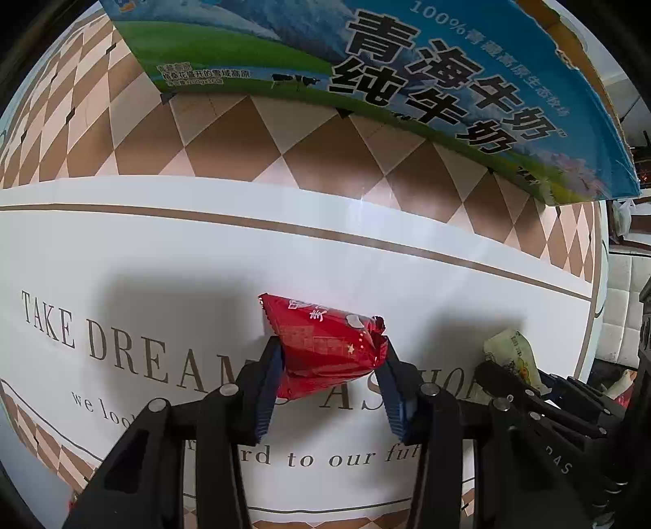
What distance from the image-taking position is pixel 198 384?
123mm

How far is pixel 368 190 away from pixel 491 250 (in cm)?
10.4

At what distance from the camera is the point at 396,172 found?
13.7 centimetres

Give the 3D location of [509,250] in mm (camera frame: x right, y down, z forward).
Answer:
(145, -21, 159)

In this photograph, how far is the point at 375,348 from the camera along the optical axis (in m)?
0.10

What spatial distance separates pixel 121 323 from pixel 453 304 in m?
0.21

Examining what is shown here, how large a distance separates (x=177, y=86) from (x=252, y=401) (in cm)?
18.2

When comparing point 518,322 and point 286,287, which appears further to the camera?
point 518,322

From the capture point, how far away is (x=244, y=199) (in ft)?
0.40

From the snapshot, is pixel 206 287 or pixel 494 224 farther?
pixel 494 224

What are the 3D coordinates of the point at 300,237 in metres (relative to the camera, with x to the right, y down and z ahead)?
(-0.014, -0.020, 0.128)

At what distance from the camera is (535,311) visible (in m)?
0.17

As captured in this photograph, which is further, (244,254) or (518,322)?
(518,322)

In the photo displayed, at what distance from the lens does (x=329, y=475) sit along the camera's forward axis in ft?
0.48

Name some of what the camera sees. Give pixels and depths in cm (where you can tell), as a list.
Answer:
- white lettered tablecloth (162, 243): 11.4 cm
- shiny red foil snack packet (325, 347): 10.8 cm
- blue-green milk carton box (407, 61)

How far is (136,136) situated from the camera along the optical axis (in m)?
0.10

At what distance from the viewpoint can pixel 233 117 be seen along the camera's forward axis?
11.7cm
